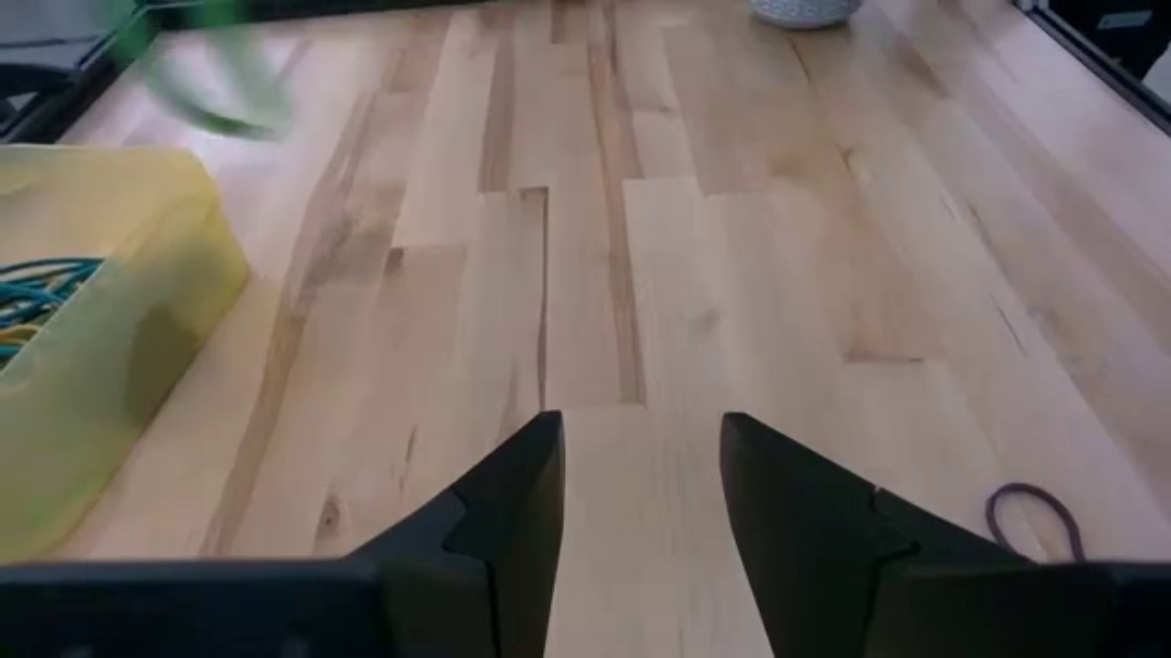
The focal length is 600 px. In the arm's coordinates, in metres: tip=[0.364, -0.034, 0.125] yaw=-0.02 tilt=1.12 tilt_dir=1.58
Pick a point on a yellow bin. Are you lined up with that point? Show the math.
Yellow bin: at (119, 207)
Where the gripper would land, going straight down: (640, 642)
Offset right in the image ~ -0.260 m
Offset up in the image ~ 0.198 m
Image right, in the arm's axes = (cos(yaw), sin(yaw)) = (cos(-0.02), sin(-0.02)) = (1.000, -0.020)
Image up, in the arm's axes = (-sin(yaw), cos(yaw)) = (0.020, 1.000)
Move = offset right * image right + offset up * image up = -0.260 * (1.000, -0.020) + 0.198 * (0.020, 1.000) = (-0.256, 0.203) m
Goal = tip + move = (0.364, -0.034) + (-0.256, 0.203) = (0.108, 0.169) m
Length of the move = sqrt((-0.256)**2 + 0.203**2) = 0.327 m
Lined up (within 0.02 m)? 0.327 >= 0.02, so no
